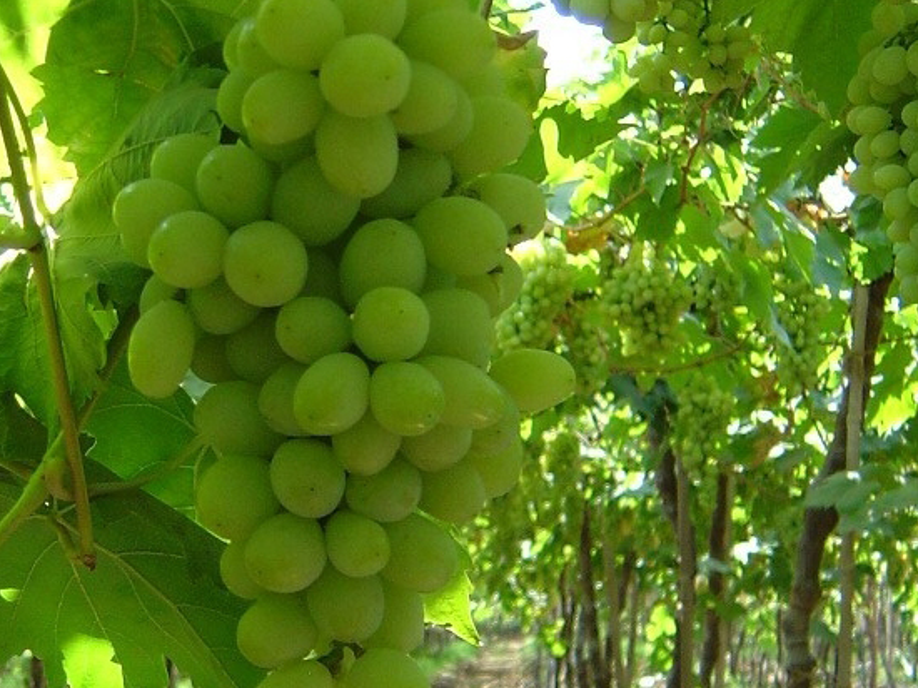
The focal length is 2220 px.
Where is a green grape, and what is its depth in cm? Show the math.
Location: (161, 349)
Endpoints: (149, 396), (174, 303)
Span in pixels = sqrt((174 - 149)^2 + (396 - 303)^2) = 96 px
True span ≈ 2.3 cm
Depth = focal length * true span / span in pixels = 2220 * 2.3 / 96 = 53.2 cm
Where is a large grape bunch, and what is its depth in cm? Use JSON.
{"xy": [342, 319], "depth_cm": 53.1}
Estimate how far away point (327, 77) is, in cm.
52.5
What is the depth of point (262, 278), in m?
0.523
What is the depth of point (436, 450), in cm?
53.0
